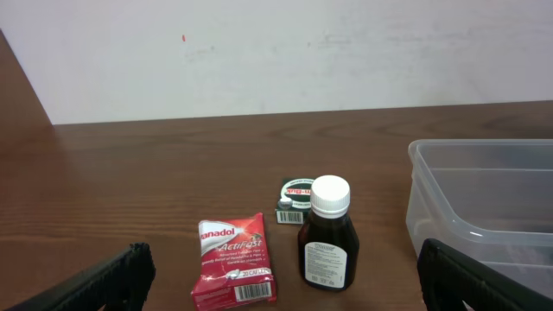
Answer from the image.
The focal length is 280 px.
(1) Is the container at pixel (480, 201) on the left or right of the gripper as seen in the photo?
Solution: Should be right.
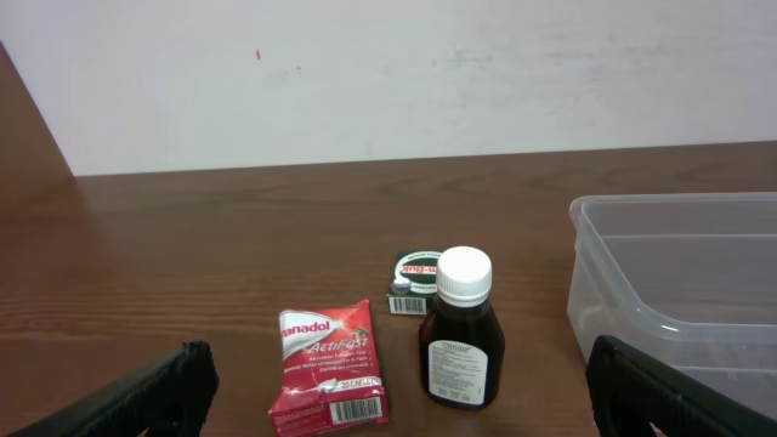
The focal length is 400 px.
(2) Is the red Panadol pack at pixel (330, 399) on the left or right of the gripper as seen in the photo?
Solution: Should be left.
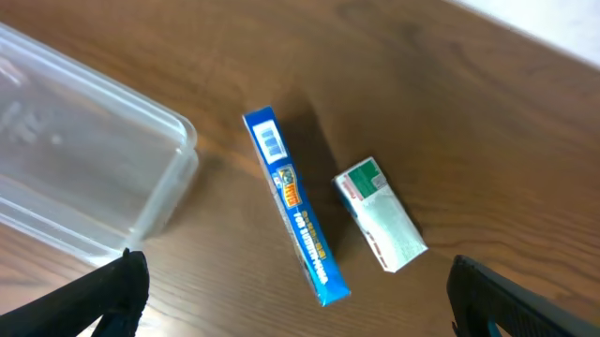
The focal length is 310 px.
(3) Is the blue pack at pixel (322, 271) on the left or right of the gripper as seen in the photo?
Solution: Should be right.
